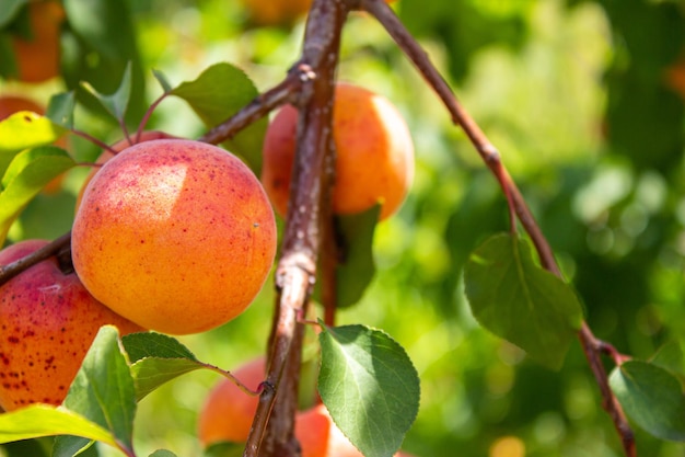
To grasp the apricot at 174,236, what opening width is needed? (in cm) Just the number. 4.9
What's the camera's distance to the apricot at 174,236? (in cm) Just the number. 32.0
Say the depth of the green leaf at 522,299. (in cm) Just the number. 38.9
